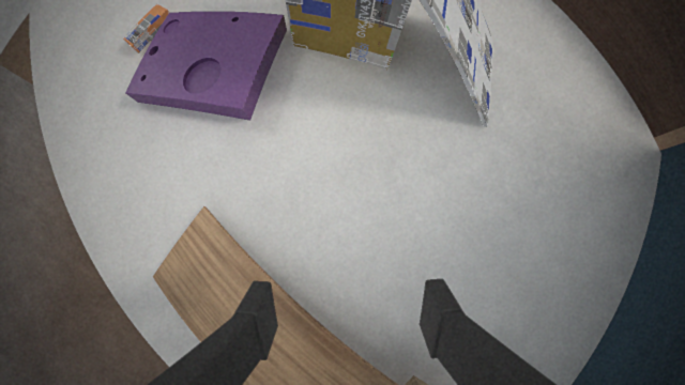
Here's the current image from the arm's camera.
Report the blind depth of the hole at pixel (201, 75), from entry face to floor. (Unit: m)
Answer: Approximately 0.005 m
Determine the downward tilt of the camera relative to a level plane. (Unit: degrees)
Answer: Approximately 82 degrees
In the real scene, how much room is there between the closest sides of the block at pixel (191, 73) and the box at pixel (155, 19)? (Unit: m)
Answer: Approximately 0.016 m
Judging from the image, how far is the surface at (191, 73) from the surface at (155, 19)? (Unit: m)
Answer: Approximately 0.106 m
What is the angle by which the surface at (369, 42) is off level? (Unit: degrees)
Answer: Approximately 90 degrees
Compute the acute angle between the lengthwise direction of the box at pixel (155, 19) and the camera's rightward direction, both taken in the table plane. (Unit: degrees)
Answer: Approximately 52 degrees
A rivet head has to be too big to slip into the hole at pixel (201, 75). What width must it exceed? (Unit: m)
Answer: Approximately 0.034 m
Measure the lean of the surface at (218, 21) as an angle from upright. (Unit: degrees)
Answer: Approximately 90 degrees
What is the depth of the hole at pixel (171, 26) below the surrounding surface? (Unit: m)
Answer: Approximately 0.003 m
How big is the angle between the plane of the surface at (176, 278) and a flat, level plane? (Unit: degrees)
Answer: Approximately 12 degrees
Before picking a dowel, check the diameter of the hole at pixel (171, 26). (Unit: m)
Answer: Approximately 0.018 m
